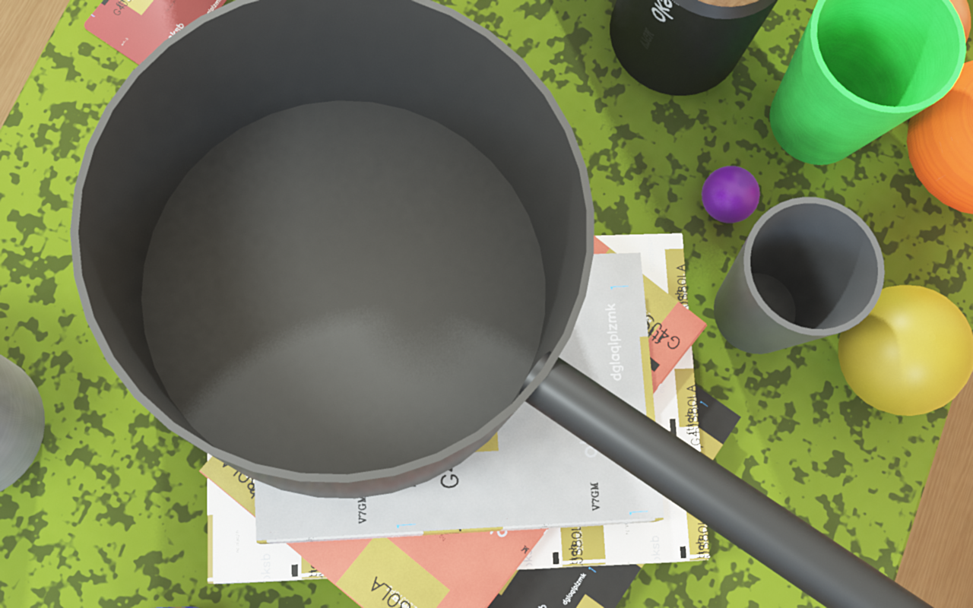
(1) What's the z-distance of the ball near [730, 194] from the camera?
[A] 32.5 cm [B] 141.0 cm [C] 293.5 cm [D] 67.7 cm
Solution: [D] 67.7 cm
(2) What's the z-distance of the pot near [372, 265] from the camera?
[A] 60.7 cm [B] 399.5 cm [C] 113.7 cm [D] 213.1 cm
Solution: [A] 60.7 cm
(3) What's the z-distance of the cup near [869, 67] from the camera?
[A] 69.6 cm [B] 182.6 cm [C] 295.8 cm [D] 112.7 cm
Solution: [A] 69.6 cm
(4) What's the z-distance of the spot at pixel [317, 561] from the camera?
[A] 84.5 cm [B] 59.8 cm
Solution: [B] 59.8 cm
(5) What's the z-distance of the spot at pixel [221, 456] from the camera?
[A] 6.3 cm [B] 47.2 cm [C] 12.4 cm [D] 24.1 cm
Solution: [B] 47.2 cm
